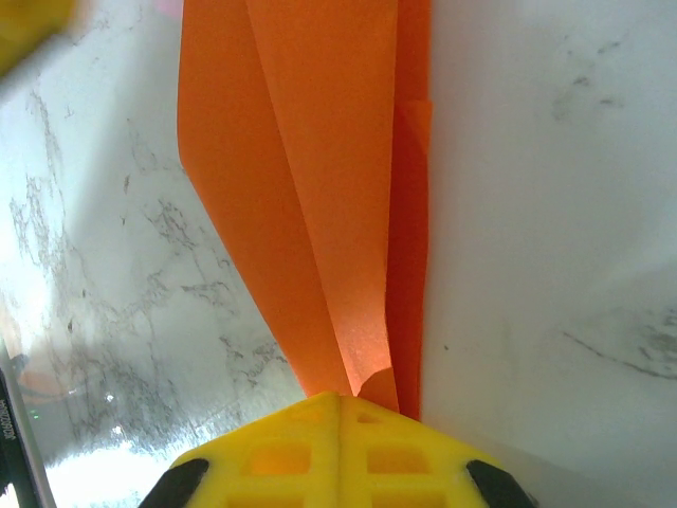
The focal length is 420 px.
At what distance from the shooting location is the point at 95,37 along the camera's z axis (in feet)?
0.654

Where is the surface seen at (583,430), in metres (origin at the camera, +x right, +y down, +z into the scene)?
(0.039, 0.027, 0.065)

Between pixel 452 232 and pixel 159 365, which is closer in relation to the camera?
pixel 452 232

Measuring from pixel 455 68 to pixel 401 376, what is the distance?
0.061 m

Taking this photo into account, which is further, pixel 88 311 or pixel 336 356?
pixel 88 311

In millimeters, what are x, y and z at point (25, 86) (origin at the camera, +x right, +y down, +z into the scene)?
(-219, -120, 289)

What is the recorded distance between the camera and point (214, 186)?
0.417 ft

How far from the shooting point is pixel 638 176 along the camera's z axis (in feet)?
0.196

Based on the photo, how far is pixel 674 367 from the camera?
0.057 m

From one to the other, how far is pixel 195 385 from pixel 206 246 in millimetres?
48

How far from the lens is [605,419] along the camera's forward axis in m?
0.063

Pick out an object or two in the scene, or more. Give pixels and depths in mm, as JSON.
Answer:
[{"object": "paper", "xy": [317, 159], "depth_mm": 95}]

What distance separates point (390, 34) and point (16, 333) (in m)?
0.366

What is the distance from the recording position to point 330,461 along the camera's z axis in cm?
6.4

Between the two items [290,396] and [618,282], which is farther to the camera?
[290,396]

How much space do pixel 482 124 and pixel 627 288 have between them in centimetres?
3.6

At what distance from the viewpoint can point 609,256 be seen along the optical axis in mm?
62

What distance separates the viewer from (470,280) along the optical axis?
7.7cm
